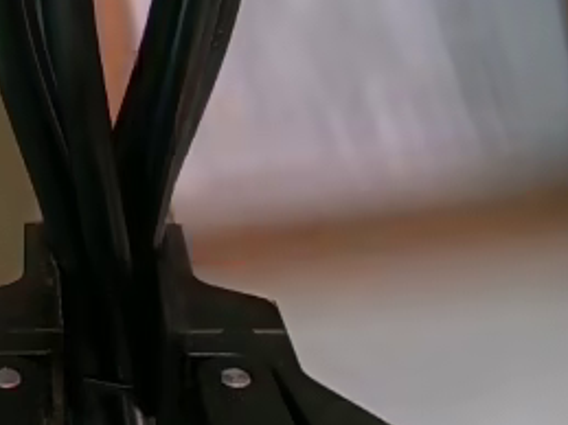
Which one's further back, the spot at 200,79 or the spot at 463,377?
The spot at 463,377, by depth.

What is the depth value of the spot at 16,75?
Roughly 139 millimeters from the viewpoint.

Estimate the extra distance from the camera to the spot at 485,292 compared with the spot at 128,408.
172 millimeters farther.

Along the viewing direction, how far away is the spot at 457,401?
325 millimeters or so.

